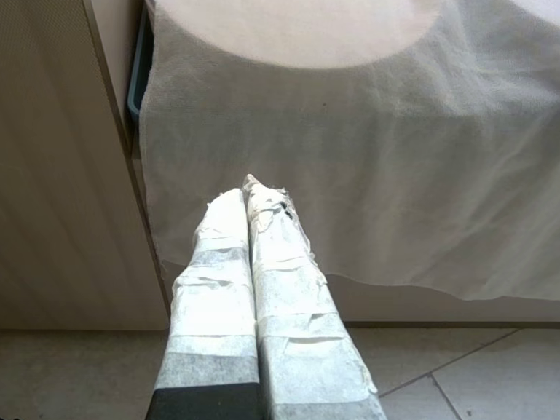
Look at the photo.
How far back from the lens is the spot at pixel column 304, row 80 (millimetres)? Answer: That's 334 millimetres.
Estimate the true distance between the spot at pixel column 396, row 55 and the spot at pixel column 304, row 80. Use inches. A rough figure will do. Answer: Around 3 inches.
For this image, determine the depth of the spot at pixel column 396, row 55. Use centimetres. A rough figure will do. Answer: Somewhere near 35 centimetres.
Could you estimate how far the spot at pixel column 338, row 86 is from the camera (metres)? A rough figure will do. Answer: The depth is 0.34 metres.
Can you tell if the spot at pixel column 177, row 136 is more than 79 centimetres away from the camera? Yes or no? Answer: no
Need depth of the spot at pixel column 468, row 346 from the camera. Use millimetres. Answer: 724 millimetres, roughly.
